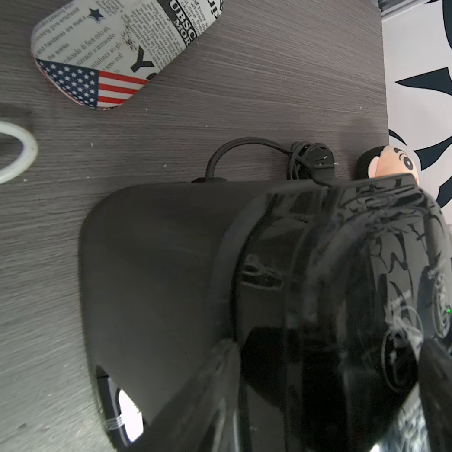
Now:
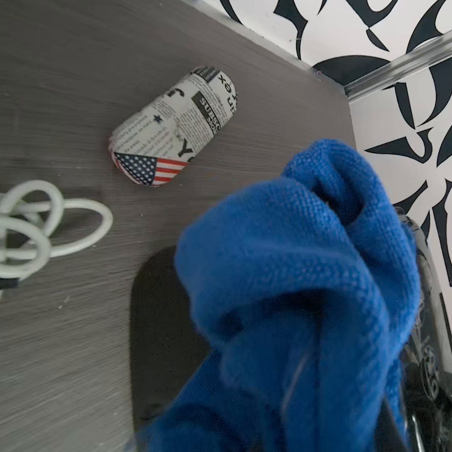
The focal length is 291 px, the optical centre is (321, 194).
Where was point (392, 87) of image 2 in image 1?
[439, 0]
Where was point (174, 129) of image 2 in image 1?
[122, 31]
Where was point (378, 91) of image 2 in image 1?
[421, 4]
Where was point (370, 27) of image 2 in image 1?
out of view
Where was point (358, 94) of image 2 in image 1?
[395, 9]
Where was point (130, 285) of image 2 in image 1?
[78, 228]
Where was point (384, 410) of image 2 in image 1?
on the gripper
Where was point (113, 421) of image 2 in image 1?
[62, 372]
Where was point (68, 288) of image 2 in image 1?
out of view
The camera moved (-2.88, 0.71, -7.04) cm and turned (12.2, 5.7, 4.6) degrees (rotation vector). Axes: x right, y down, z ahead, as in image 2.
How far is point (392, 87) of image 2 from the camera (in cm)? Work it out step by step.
Same point in image 1: (439, 0)
Lens distortion: small, but non-square pixels can throw off triangulation
Estimated depth: about 70.8 cm
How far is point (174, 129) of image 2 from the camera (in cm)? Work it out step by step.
Same point in image 1: (122, 31)
Lens distortion: small, but non-square pixels can throw off triangulation
Estimated depth: about 28.3 cm
